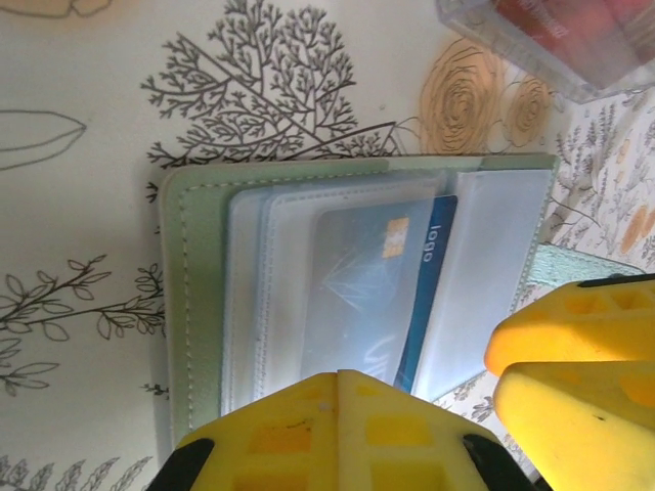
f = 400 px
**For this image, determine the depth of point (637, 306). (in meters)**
0.114 meters

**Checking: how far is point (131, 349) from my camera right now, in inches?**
3.2 inches

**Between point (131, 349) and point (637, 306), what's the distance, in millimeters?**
134 millimeters

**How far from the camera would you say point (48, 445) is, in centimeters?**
7.9 centimeters

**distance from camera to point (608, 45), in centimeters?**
12.4 centimeters

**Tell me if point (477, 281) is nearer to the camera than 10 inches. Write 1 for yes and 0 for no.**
1

